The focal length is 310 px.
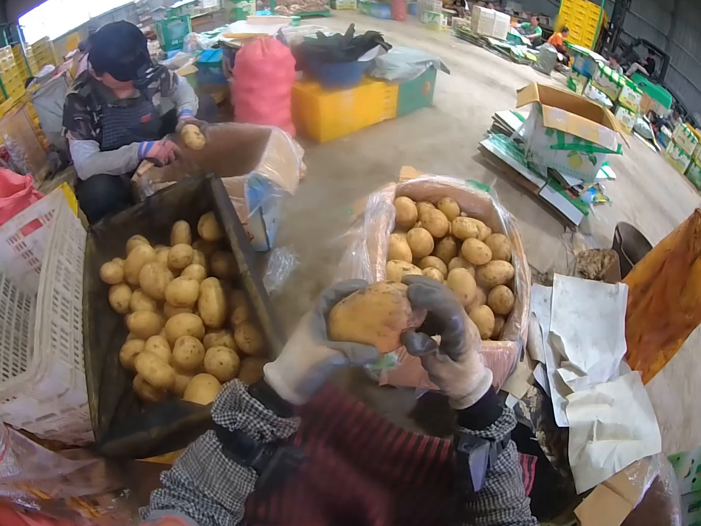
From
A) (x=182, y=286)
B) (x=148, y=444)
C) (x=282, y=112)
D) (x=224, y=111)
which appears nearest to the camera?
(x=148, y=444)

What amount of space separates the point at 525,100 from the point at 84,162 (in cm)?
184.5

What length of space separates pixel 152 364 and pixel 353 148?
138.7cm

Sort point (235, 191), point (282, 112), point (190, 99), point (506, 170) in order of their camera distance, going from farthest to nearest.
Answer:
point (506, 170)
point (282, 112)
point (190, 99)
point (235, 191)

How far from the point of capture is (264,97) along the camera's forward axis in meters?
1.21

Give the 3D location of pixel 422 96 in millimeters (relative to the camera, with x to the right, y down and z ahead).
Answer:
(502, -1122, 1874)

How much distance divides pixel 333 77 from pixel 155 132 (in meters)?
0.89

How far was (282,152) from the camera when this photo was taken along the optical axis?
0.95 m

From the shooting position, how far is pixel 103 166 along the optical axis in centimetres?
69.5

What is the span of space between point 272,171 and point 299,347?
0.69 metres

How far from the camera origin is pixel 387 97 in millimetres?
1603

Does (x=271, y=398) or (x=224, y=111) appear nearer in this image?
(x=271, y=398)

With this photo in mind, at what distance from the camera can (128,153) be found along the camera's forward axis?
725mm

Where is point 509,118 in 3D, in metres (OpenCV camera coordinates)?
(1.002, -0.893, 1.614)

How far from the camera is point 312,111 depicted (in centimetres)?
142.7

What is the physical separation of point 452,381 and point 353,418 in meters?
0.18

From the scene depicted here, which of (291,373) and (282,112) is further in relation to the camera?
(282,112)

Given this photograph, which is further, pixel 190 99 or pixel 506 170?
pixel 506 170

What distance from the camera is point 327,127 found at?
4.938ft

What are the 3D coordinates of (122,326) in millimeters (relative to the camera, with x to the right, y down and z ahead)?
(-573, 158, 624)

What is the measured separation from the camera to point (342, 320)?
0.33 metres

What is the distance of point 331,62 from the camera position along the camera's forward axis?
129.3 cm

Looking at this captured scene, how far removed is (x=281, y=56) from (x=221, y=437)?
1423mm
